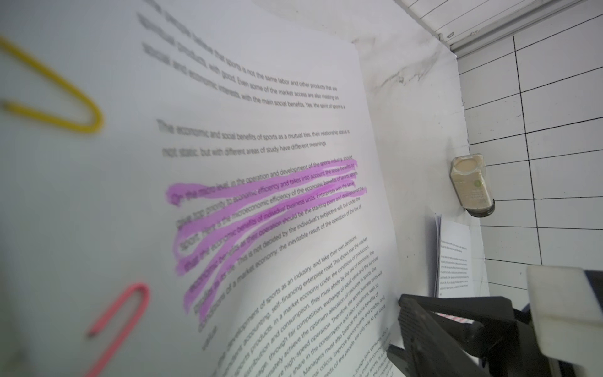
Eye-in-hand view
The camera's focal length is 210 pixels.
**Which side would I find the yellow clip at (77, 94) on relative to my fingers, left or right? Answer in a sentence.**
From the hand's current position, the yellow clip at (77, 94) is to the left.

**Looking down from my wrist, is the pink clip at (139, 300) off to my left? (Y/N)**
Y.

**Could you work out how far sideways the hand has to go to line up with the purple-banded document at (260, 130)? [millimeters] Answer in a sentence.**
Laterally, the purple-banded document at (260, 130) lies away from the gripper tips by 27 mm to the left.

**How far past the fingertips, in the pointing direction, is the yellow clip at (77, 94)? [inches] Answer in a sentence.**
The remaining forward travel before the fingers are even with the yellow clip at (77, 94) is 0.4 in.

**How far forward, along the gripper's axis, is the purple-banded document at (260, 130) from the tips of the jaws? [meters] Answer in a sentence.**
Ignoring sideways offset, the purple-banded document at (260, 130) is ahead of the fingertips along the gripper's axis by 0.051 m.

